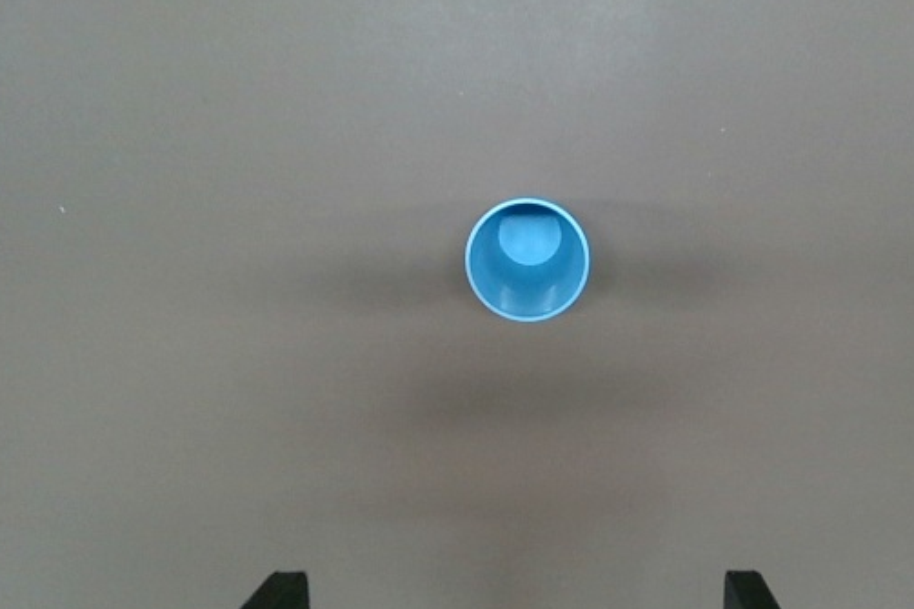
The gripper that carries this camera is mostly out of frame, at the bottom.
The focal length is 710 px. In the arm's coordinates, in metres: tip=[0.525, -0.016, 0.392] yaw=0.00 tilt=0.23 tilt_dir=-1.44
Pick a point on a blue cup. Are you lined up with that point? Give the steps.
Blue cup: pixel (527, 249)
Going straight down, the gripper lands at: (533, 242)
Offset right in the image ≈ -0.004 m
Offset up in the image ≈ -0.006 m
Image right, in the arm's axes = (cos(yaw), sin(yaw)) = (cos(0.00), sin(0.00)) = (1.000, 0.000)
Image up, in the arm's axes = (-sin(yaw), cos(yaw)) = (0.000, 1.000)
Move = offset right × image right + offset up × image up = -0.004 × (1.000, 0.000) + (-0.006) × (0.000, 1.000) = (-0.004, -0.006) m
Target = tip + move = (0.525, -0.016) + (-0.004, -0.006) = (0.521, -0.022) m
Length of the move = √((-0.004)² + (-0.006)²) = 0.007 m
Lined up (within 0.02 m)? 0.007 < 0.02, so yes
